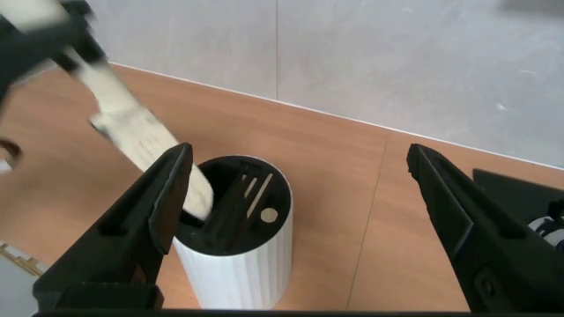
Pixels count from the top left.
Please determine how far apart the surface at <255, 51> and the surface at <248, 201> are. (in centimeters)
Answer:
53.5
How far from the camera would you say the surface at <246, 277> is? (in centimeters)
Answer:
29.7
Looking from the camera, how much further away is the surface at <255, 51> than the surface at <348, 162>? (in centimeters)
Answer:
10.8
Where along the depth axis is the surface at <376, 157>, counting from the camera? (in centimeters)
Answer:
64.7
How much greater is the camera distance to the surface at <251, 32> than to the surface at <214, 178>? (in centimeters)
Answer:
35.7
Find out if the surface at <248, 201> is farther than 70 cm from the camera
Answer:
nope
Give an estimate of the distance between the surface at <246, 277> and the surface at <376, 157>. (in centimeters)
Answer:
44.9
